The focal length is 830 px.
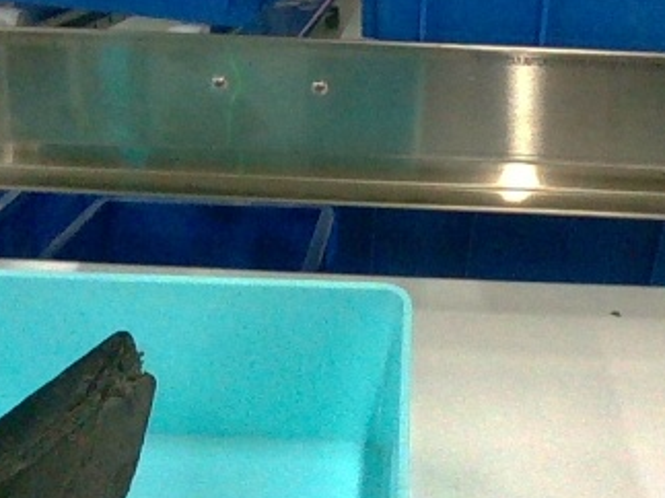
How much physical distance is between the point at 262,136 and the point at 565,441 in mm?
238

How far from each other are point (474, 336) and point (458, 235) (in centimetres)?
34.2

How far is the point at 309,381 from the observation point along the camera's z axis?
42.1 cm

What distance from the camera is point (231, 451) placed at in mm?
436

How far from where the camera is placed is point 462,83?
1.475ft

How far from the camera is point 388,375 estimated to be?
39.9cm

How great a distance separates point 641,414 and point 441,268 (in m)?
0.406

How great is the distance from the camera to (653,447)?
438 mm

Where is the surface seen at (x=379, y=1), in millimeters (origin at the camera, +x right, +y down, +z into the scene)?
(27, -139, 453)

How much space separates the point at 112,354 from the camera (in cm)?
9.7

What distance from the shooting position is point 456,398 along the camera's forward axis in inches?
18.45

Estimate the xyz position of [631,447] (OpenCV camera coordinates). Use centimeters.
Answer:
(16.0, 10.6, 43.9)

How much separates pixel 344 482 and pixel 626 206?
8.88 inches

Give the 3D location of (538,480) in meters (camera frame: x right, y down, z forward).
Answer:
(0.105, 0.117, 0.422)

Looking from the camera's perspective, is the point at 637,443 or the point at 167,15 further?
the point at 167,15

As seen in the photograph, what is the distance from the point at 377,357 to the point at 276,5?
1.013ft

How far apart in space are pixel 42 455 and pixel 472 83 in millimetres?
397

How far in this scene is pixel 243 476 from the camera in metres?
0.424

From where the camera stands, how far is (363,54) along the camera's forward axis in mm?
448
